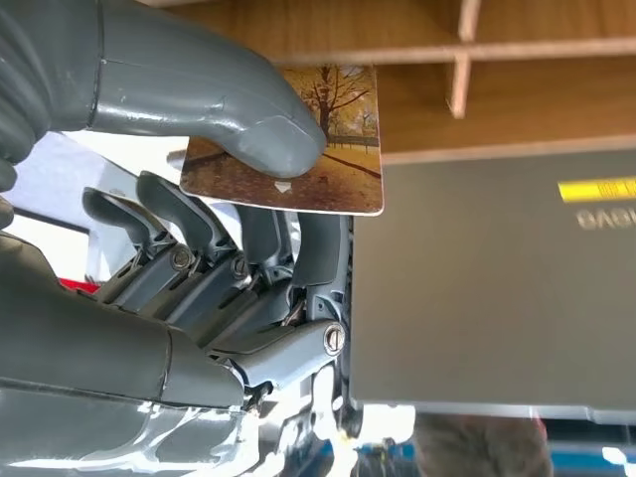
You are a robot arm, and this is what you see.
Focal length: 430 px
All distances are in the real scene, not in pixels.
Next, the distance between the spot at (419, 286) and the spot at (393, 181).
It comes to 92 mm.
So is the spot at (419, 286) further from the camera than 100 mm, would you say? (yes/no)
Yes.
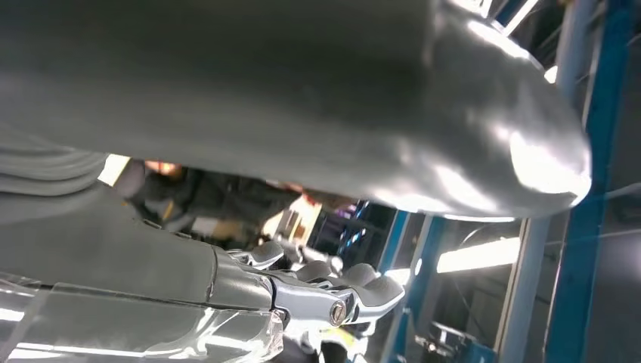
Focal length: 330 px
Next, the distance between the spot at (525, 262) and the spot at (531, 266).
It comes to 43 mm.
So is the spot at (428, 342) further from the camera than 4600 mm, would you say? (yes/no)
No.
